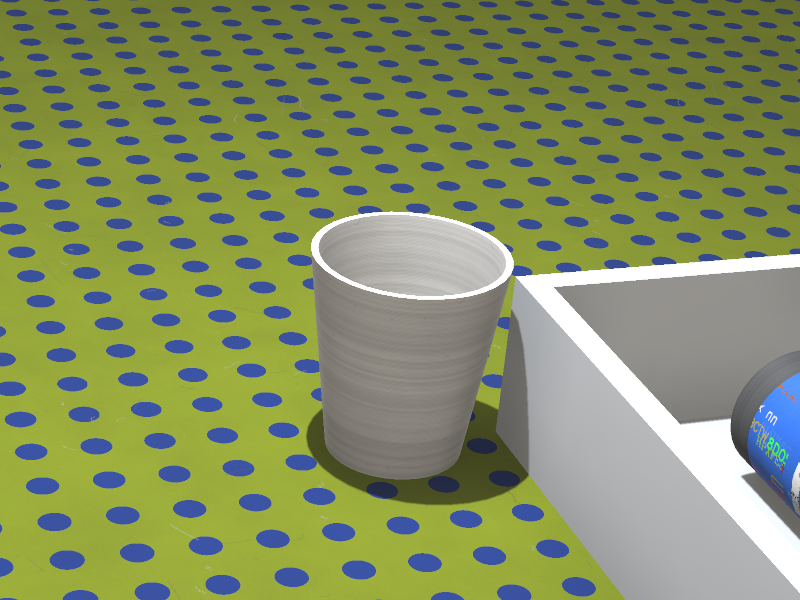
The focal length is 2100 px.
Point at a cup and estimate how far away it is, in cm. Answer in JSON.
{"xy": [402, 343], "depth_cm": 83.1}
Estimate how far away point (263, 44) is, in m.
1.33
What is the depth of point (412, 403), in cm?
84.8
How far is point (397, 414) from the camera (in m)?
0.85
